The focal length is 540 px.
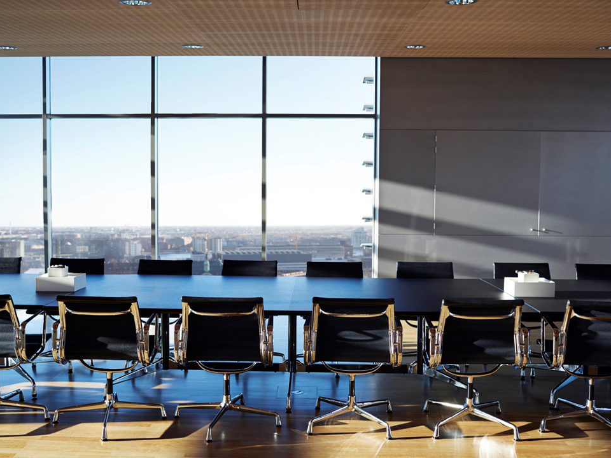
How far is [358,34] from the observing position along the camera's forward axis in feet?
18.5

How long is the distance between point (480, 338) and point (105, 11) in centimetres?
416

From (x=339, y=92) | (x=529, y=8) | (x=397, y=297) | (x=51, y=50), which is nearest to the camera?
(x=397, y=297)

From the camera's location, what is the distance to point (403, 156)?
705 cm

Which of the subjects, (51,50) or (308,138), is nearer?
(51,50)

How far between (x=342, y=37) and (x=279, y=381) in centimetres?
358

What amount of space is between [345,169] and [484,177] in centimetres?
182

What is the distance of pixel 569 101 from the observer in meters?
7.09

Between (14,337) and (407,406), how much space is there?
8.71 feet

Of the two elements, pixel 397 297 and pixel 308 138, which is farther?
pixel 308 138

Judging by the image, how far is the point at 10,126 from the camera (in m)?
7.31

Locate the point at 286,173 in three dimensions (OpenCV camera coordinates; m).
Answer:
(-0.27, -0.76, 7.35)

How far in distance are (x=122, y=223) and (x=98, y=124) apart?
54.4 inches

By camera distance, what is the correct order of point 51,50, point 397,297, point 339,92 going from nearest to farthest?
point 397,297, point 51,50, point 339,92

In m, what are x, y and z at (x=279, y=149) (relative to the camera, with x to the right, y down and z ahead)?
(-0.36, -1.07, 7.28)

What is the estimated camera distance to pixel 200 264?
7.60m

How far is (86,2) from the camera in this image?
4567 mm

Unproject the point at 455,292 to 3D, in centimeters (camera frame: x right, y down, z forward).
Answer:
(113, 48, 412)

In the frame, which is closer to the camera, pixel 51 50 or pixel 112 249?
pixel 51 50

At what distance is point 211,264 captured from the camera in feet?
25.0

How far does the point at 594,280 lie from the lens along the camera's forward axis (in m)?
5.04

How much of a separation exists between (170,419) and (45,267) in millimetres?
4747

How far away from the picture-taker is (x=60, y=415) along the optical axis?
143 inches
